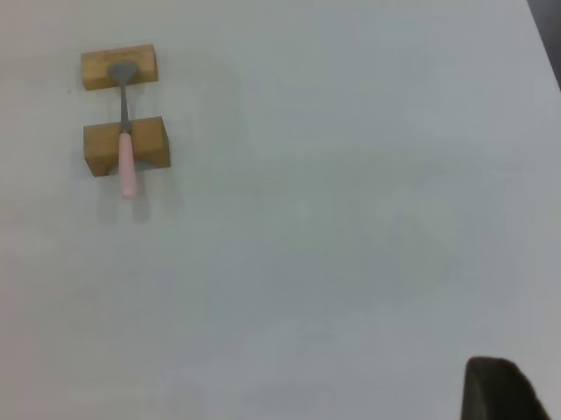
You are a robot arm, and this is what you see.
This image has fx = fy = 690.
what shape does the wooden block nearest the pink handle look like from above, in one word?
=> rectangular
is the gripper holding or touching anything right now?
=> no, the gripper doesn't appear to be holding or touching anything.
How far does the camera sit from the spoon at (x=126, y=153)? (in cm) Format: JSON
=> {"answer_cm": 51.9}
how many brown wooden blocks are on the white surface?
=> there are two brown wooden blocks.
